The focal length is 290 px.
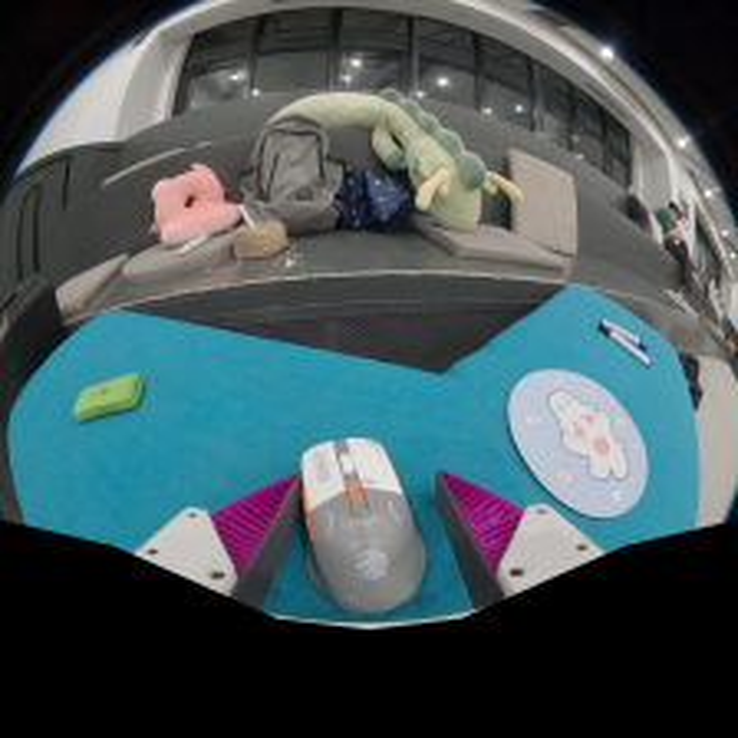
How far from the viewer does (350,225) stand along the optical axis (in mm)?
899

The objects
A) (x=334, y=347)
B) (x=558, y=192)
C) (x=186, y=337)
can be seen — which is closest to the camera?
(x=186, y=337)

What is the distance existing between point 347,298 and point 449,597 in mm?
538

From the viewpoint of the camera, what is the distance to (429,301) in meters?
0.615

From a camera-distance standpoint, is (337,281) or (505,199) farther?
(505,199)

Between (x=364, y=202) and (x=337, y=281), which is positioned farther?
(x=364, y=202)

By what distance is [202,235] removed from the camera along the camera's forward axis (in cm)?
66.5

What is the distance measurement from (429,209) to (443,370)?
510 millimetres

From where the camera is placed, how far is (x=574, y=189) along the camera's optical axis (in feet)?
3.293

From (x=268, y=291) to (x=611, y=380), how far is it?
2.022 feet

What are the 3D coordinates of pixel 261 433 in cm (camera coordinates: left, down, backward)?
(9.1, 5.6, -22.9)

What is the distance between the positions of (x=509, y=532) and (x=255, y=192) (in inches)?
38.46

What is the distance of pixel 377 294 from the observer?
58.4 centimetres

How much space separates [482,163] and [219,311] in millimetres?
799

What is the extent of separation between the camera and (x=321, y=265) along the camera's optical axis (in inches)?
23.49

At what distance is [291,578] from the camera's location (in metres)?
0.135

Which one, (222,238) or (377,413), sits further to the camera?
(222,238)

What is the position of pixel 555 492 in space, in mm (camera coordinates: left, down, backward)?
(-148, 99, -177)

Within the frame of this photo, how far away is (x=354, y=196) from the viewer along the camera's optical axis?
82.2 centimetres

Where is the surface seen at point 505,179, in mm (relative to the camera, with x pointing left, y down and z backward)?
(-614, -848, -980)

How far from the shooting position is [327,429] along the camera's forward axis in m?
0.237

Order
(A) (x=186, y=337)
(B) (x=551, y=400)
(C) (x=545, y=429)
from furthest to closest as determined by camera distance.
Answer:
1. (A) (x=186, y=337)
2. (B) (x=551, y=400)
3. (C) (x=545, y=429)

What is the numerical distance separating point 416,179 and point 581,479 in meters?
0.865
